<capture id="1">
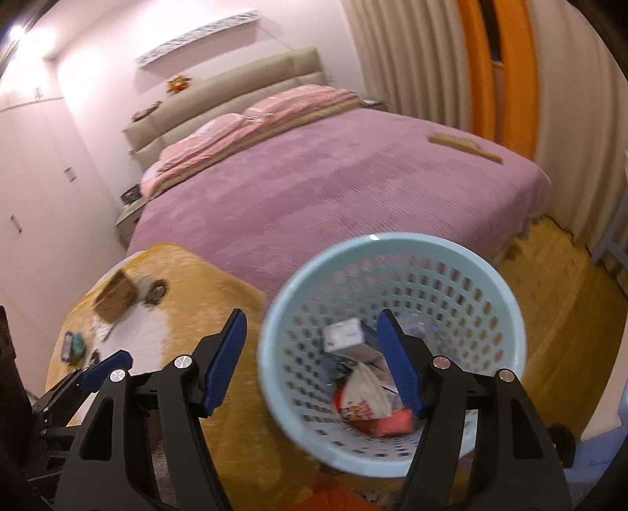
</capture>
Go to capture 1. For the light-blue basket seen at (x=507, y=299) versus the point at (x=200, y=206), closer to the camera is the light-blue basket seen at (x=507, y=299).
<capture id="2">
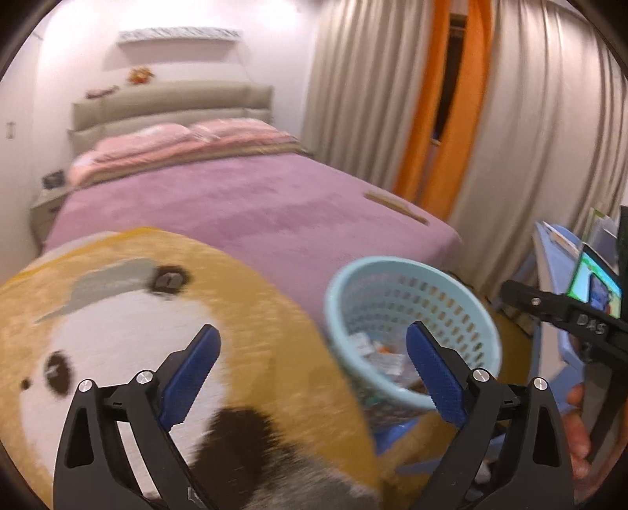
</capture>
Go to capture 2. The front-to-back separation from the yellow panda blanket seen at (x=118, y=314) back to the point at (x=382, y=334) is 272 millimetres.
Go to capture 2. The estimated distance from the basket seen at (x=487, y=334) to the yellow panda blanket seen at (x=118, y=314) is 474 millimetres.
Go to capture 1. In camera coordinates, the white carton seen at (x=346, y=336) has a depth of 299 millimetres.
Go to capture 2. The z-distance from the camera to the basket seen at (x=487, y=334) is 281 millimetres.
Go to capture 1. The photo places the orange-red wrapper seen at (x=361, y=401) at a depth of 296 millimetres.
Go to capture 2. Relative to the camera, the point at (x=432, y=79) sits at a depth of 1248 millimetres.
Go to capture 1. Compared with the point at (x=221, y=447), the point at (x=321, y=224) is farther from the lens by 481 millimetres.
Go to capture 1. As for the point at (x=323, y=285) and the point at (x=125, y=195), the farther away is the point at (x=125, y=195).
